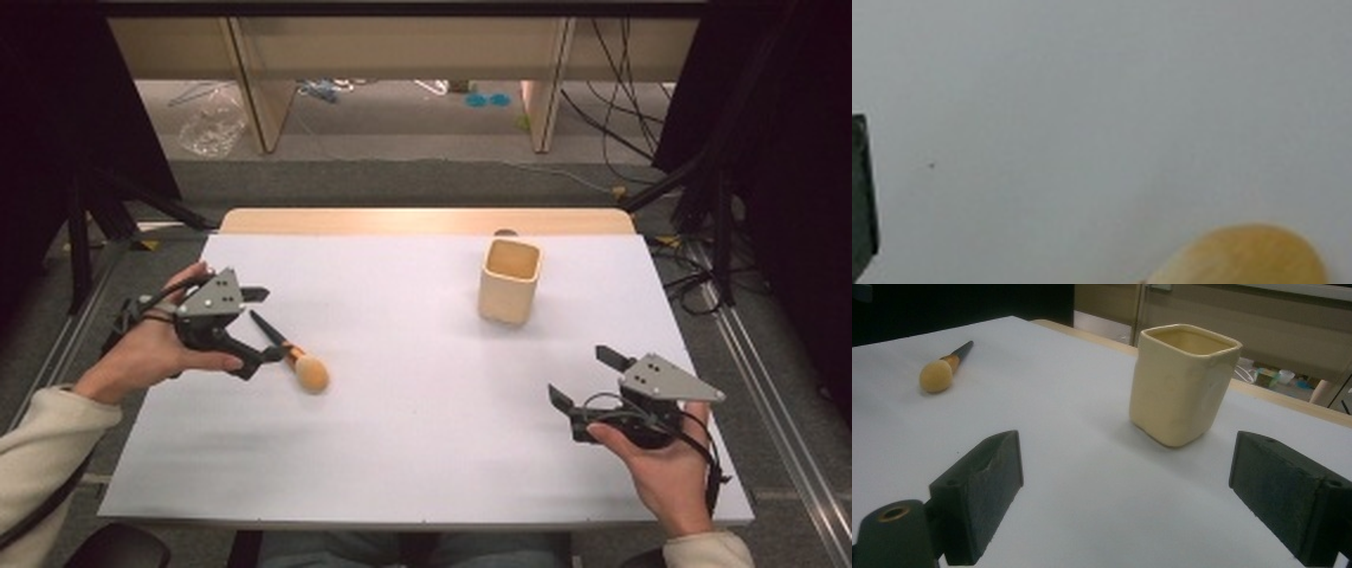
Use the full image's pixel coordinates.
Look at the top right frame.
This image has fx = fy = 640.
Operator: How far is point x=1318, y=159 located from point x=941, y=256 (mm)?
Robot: 149 millimetres
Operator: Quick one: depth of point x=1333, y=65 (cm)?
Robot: 25.8 centimetres
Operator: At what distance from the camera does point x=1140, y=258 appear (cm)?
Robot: 23.4 centimetres
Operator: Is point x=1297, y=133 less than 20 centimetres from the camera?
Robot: no
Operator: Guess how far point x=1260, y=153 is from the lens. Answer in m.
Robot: 0.246 metres
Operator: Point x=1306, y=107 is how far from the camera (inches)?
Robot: 9.9 inches
